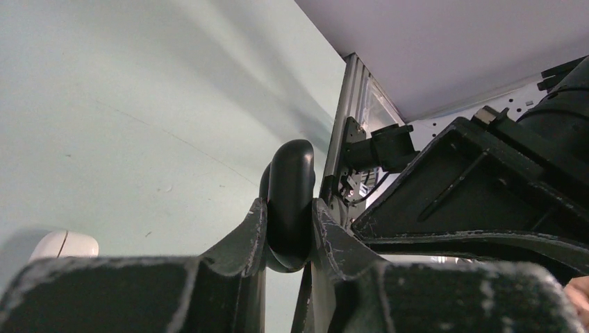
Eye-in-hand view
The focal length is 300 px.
- point [197, 141] distance from viewpoint: 389mm
- point [133, 72]/point [285, 281] closer to camera: point [133, 72]
- depth offset point [437, 26] relative to point [98, 38]: 351mm
- point [51, 23] camera range: 298mm
- depth at point [294, 295]: 449mm
- Euclidean point [133, 72]–point [98, 38]: 47mm
